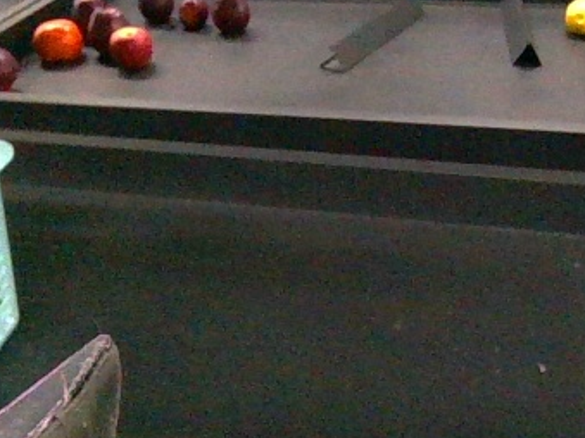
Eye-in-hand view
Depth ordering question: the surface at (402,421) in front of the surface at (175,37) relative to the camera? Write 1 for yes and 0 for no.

1

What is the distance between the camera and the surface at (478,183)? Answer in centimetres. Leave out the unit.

76.2

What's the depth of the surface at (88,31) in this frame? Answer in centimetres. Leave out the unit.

132.1

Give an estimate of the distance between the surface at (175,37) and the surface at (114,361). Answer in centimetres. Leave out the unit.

134.6

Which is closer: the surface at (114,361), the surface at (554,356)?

surface at (114,361)

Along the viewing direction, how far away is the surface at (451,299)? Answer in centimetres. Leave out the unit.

69.1

